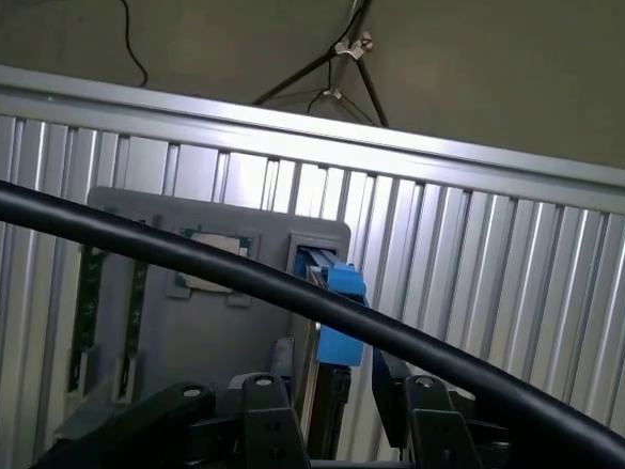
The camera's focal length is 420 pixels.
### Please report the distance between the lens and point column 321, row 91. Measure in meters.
About 1.08 m.

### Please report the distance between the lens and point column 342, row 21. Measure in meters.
About 1.18 m.

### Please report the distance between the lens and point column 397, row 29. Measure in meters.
About 1.22 m.

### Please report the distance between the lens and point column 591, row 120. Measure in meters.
About 1.26 m.

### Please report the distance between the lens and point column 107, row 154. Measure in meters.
About 0.32 m.

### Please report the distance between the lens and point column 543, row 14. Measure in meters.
About 1.25 m.

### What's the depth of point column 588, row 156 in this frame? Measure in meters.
Its depth is about 1.26 m.

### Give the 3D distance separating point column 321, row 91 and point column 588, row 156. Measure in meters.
I get 0.83 m.

